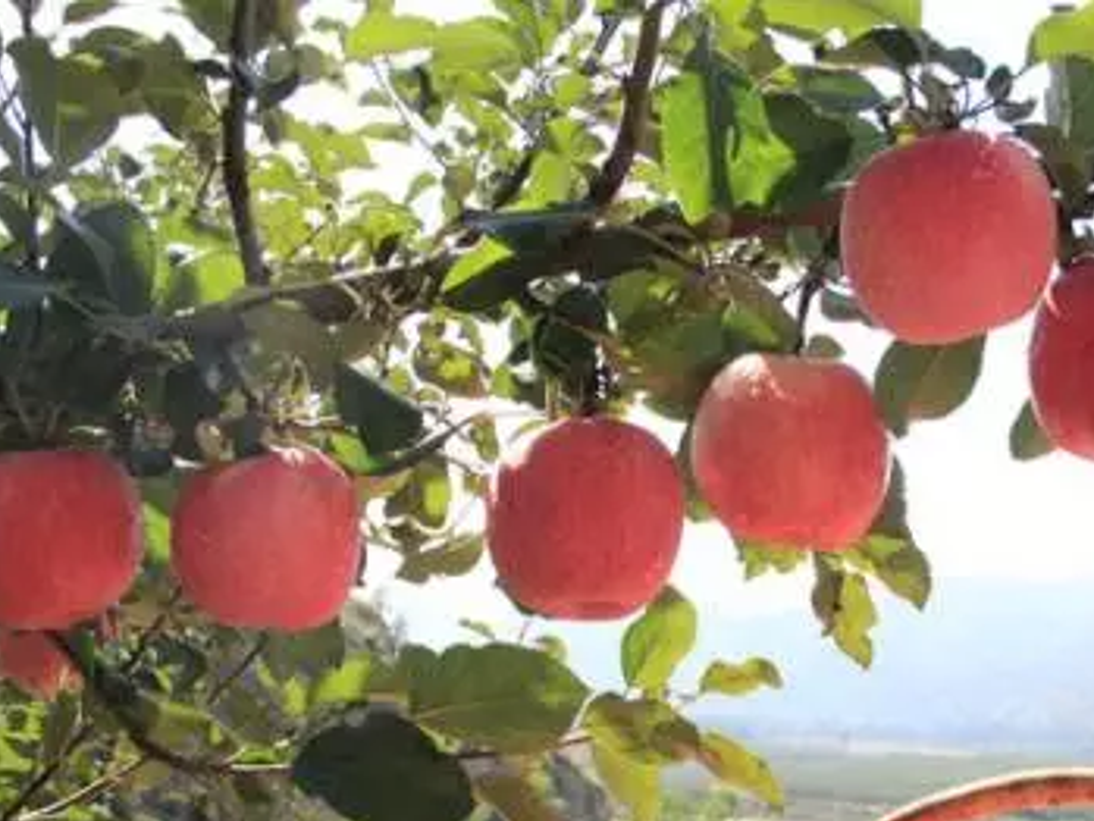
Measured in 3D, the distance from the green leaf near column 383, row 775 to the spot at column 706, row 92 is 30 cm.
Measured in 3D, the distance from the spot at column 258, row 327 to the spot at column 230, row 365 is 2 cm.
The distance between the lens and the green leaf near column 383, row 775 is 97 cm.
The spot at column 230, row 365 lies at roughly 93 cm from the camera.
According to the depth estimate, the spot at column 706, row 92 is 89 cm from the camera.
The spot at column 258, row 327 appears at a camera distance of 93 cm.
